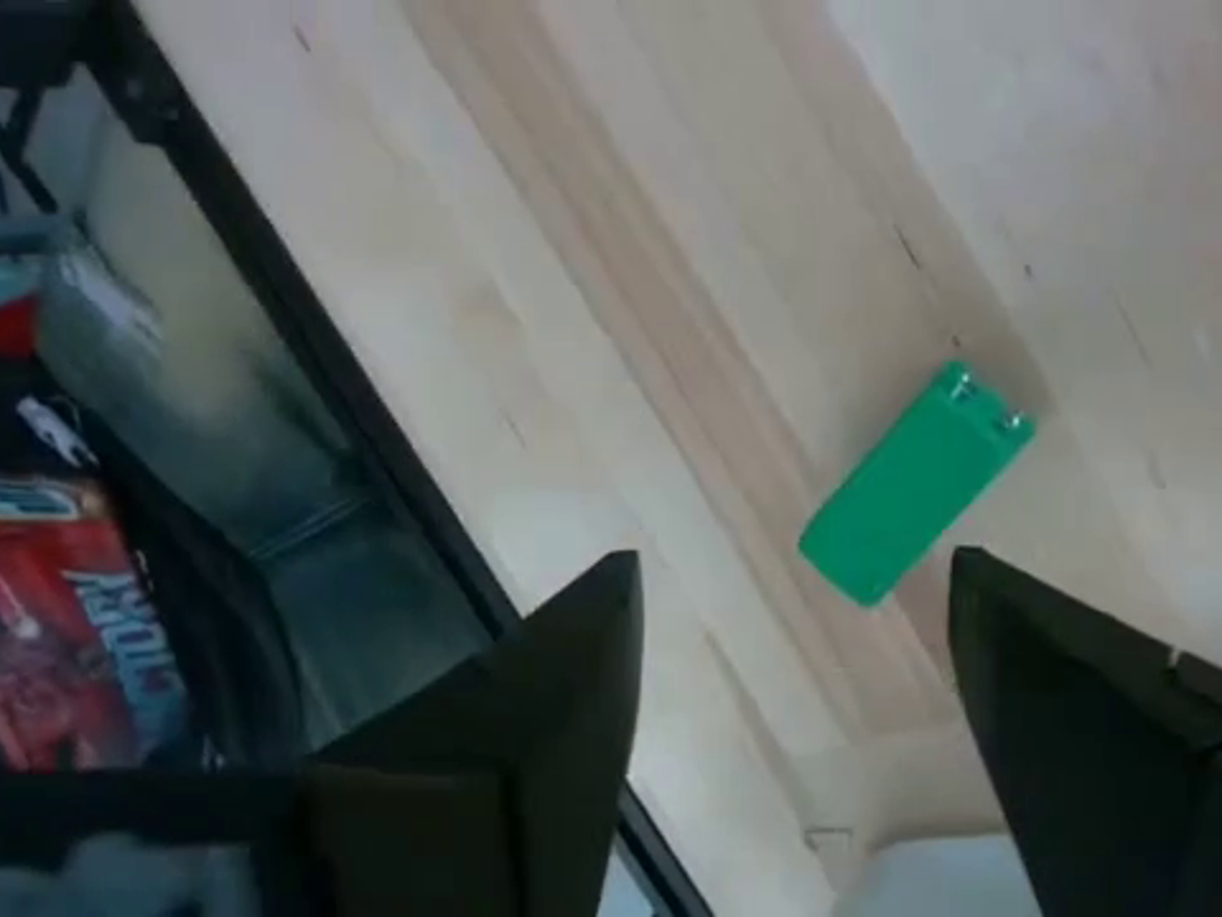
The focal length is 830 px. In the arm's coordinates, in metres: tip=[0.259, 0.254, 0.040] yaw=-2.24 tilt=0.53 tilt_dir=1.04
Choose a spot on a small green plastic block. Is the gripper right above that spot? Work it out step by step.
Small green plastic block: pixel (955, 436)
Where the gripper would land: (885, 513)
Offset right in the image ≈ 0.008 m
Offset up in the image ≈ 0.011 m
Image right, in the arm's axes = (cos(yaw), sin(yaw)) = (cos(-2.24), sin(-2.24)) = (-0.620, -0.784)
Image up, in the arm's axes = (-sin(yaw), cos(yaw)) = (0.784, -0.620)
Move = offset right × image right + offset up × image up = 0.008 × (-0.620, -0.784) + 0.011 × (0.784, -0.620) = (0.004, -0.013) m
New position = tip + move = (0.259, 0.254) + (0.004, -0.013) = (0.263, 0.241) m
Distance to move = √(0.004² + (-0.013)²) = 0.014 m
Lined up (within 0.02 m)? 0.014 < 0.02, so yes
